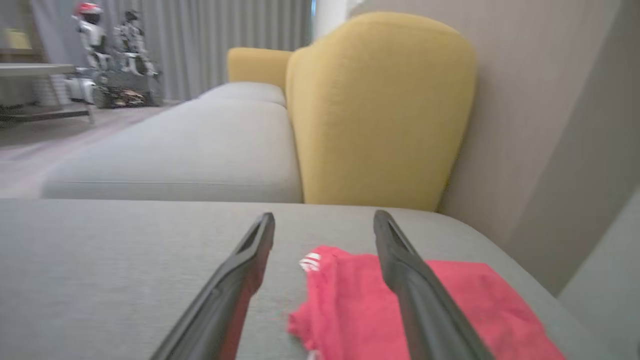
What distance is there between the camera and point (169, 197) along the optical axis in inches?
20.01

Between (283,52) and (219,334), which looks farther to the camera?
(283,52)

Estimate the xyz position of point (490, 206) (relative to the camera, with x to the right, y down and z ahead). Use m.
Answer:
(0.318, 0.011, 0.454)

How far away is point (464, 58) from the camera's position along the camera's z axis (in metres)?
0.430

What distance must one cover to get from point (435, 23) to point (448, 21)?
0.223 meters

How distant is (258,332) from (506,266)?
0.333m

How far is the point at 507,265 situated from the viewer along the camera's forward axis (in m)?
0.333

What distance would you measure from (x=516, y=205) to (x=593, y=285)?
270 mm

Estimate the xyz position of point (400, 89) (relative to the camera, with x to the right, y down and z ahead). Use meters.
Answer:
(0.140, -0.192, 0.426)

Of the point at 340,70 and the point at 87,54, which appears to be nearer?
the point at 340,70

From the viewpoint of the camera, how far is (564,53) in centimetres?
33.2

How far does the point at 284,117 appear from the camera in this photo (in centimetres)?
117.8

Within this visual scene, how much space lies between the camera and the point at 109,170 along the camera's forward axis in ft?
1.668

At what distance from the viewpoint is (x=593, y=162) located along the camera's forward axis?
0.365 meters

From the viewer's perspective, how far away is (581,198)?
398 mm

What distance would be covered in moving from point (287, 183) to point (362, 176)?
18.8 centimetres

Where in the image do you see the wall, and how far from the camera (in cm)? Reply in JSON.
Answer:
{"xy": [525, 100], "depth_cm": 39.3}

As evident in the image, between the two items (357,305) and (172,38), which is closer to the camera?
(357,305)
